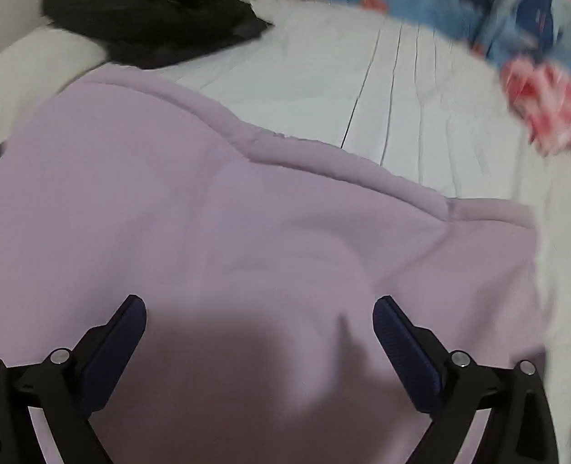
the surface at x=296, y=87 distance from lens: 433mm.
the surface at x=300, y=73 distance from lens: 460mm.
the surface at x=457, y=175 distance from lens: 369mm.
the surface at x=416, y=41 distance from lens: 564mm.
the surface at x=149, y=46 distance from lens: 447mm.
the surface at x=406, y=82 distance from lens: 479mm.
